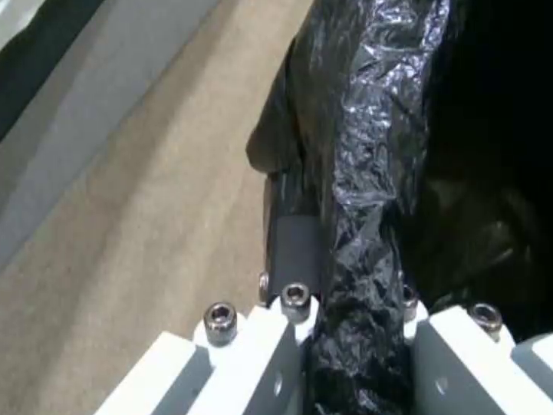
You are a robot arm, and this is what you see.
Operator: Less than 42 cm between the lens and the spot at pixel (123,130)?
Robot: no
Operator: Less than 80 cm between the lens and the spot at pixel (190,182)?
Robot: yes
Operator: Less than 30 cm between the lens and the spot at pixel (43,52)?
Robot: no
Operator: Less than 40 cm between the lens and the spot at pixel (107,134)?
Robot: no
Operator: Less than 100 cm between the lens and the spot at pixel (120,2)?
Robot: yes
Operator: Less than 30 cm between the lens and the spot at pixel (185,131)?
Robot: no
